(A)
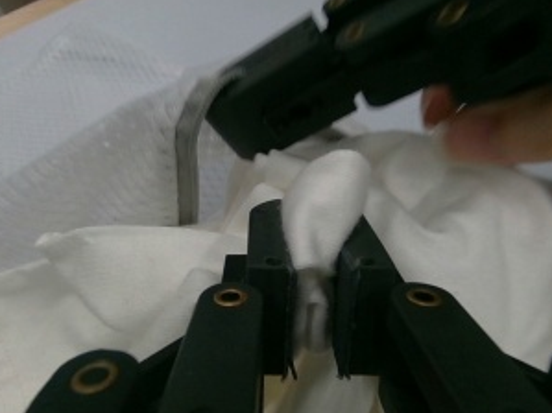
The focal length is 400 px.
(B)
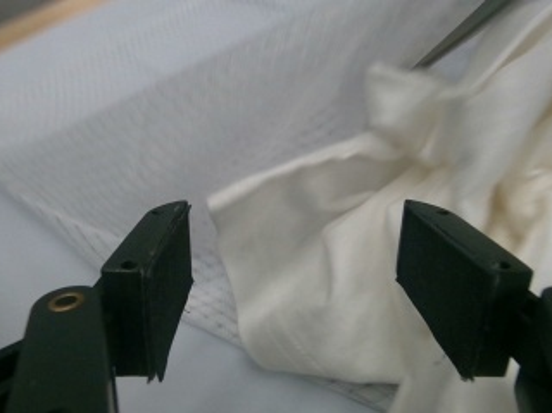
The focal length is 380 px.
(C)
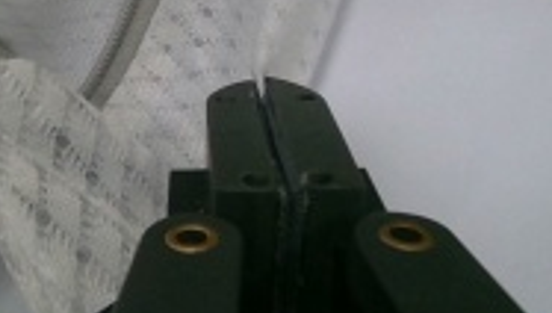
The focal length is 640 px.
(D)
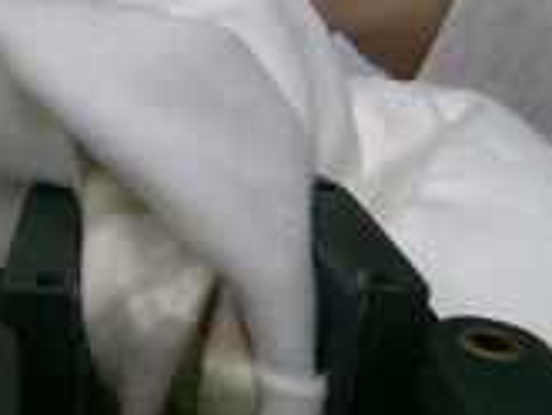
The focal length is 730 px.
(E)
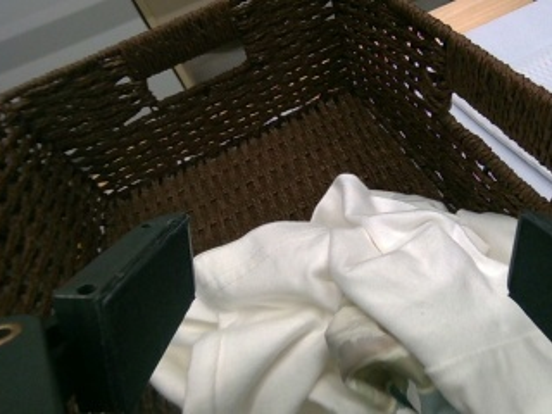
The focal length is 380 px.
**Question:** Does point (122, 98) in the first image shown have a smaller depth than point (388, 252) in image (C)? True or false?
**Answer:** False.

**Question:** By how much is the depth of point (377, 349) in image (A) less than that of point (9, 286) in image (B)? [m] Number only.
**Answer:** 0.102

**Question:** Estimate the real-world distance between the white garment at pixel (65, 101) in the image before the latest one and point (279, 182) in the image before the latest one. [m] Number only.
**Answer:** 0.027

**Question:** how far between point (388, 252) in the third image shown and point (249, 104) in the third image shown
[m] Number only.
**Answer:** 0.046

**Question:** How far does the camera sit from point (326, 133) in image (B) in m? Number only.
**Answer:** 0.231

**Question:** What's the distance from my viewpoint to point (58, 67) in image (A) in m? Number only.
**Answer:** 0.316

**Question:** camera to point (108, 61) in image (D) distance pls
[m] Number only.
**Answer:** 0.085

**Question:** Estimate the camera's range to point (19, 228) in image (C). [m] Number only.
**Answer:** 0.116

